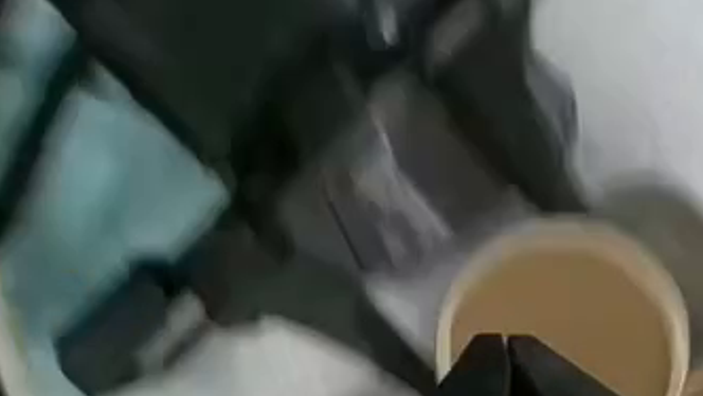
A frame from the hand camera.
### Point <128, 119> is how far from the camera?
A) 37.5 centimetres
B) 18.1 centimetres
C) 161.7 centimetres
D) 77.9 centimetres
A

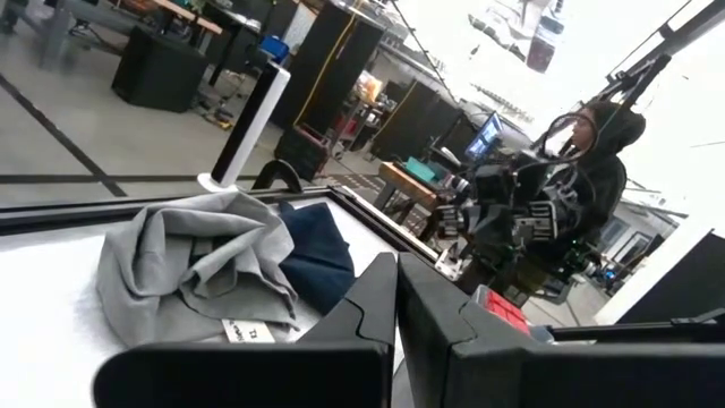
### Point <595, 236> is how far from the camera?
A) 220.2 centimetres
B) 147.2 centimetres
B

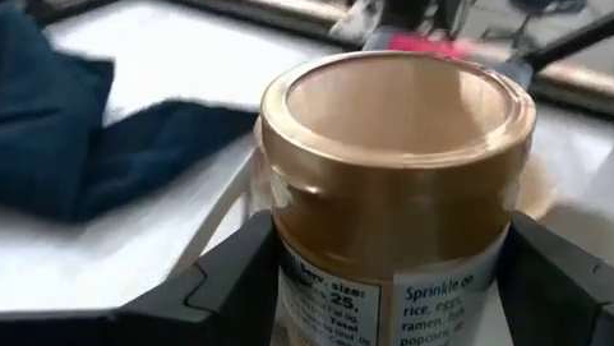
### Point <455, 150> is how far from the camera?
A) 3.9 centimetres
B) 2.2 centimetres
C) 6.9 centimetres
C

